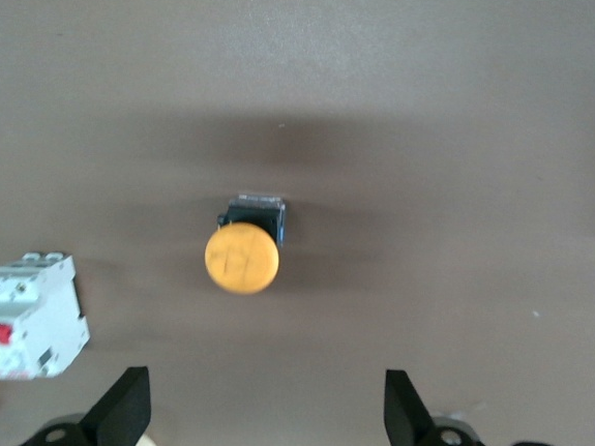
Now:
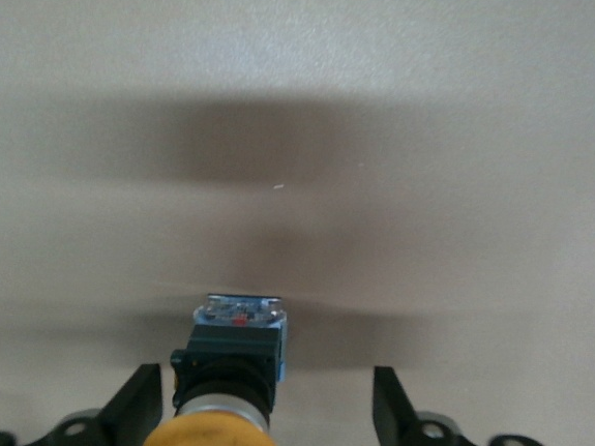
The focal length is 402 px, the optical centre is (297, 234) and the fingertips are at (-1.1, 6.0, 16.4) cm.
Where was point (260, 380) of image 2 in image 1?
[268, 227]
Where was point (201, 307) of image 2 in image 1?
[233, 199]
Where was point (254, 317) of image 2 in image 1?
[265, 204]
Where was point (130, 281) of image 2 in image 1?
[190, 185]
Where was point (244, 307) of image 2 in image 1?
[260, 201]
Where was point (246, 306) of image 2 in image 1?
[261, 200]
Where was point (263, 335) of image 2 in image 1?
[271, 211]
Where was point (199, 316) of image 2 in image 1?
[232, 202]
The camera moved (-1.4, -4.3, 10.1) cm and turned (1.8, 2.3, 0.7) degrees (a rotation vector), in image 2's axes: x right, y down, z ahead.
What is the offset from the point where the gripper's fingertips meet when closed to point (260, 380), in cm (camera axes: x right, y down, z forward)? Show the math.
Same point in image 1: (268, 227)
Lens distortion: small
With the camera's turn undone = (268, 227) rotated by (-1.8, -2.3, -0.7) degrees = (252, 240)
Shift in y = 240 − 380 = -140 px
Pixels from centre = 240 − 234 = 6 px
Depth = (focal length × move down − pixels from centre × move ahead) / shift = (402 × (-4.3) − 6 × 10.1) / (-140) = (-1728.6 − 60.6) / (-140) = -1789.2 / (-140) = 12.8 cm
Right of the camera = (x − centre x) × depth / focal length = (260 − 297) × 12.8 / 402 = -1.2 cm
Down from the camera = (y − centre y) × depth / focal length = (380 − 234) × 12.8 / 402 = 4.6 cm
From the fingertips = (right, down, depth) − fingertips = (-1.2, 4.6, 12.8) − (-1.1, 6.0, 16.4) = (-0.1, -1.4, -3.6) cm
Between the fingers? maybe
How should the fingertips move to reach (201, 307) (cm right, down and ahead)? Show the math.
Same point in image 1: (233, 199)
Lens distortion: small
With the camera's turn undone = (233, 199) rotated by (-1.8, -2.3, -0.7) degrees = (216, 212)
Shift in y = 212 − 307 = -95 px
Pixels from centre = 212 − 234 = -22 px
Depth = (focal length × move down − pixels from centre × move ahead) / shift = (402 × (-4.3) − (-22) × 10.1) / (-95) = (-1728.6 − (-222.2)) / (-95) = -1506.4 / (-95) = 15.9 cm
Right of the camera = (x − centre x) × depth / focal length = (201 − 297) × 15.9 / 402 = -3.8 cm
Down from the camera = (y − centre y) × depth / focal length = (307 − 234) × 15.9 / 402 = 2.9 cm
From the fingertips = (right, down, depth) − fingertips = (-3.8, 2.9, 15.9) − (-1.1, 6.0, 16.4) = (-2.7, -3.1, -0.5) cm
Between the fingers? no
